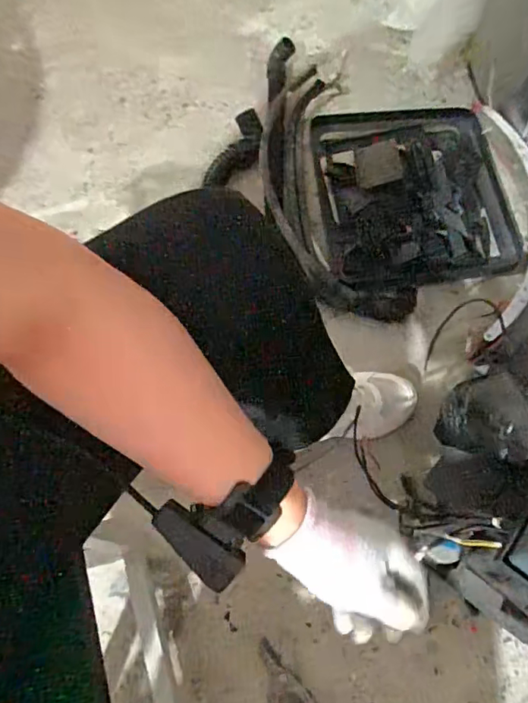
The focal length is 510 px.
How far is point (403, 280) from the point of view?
0.856 m

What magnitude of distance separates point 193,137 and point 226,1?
48.5cm

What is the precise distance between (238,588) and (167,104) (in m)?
0.935

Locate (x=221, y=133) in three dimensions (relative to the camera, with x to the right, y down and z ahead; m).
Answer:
(-0.070, -0.415, 1.020)

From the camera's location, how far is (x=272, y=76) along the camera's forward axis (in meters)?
1.105

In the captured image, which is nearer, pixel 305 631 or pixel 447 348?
pixel 305 631

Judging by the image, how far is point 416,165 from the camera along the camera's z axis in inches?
34.46

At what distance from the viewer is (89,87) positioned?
1.134m

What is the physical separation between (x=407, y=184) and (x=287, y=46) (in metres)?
0.414

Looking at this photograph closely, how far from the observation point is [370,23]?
3.551 ft

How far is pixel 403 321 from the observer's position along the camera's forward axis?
858 millimetres

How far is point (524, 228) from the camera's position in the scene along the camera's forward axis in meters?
0.871

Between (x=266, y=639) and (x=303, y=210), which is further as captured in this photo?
(x=303, y=210)

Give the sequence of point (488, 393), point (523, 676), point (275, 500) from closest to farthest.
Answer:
point (275, 500), point (488, 393), point (523, 676)

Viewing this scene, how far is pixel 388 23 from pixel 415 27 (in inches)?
2.30

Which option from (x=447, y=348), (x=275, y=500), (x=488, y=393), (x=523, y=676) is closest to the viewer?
(x=275, y=500)

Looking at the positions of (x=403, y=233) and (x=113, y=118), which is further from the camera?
(x=113, y=118)

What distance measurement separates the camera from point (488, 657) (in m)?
0.633

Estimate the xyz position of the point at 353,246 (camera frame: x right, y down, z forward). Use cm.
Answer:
(16.0, -17.8, 86.7)

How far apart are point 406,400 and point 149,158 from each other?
0.721 m

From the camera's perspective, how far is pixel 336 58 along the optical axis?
108.1 centimetres

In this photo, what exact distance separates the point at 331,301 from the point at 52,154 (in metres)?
0.656

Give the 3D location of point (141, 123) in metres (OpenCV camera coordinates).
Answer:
(-0.233, -0.454, 1.087)
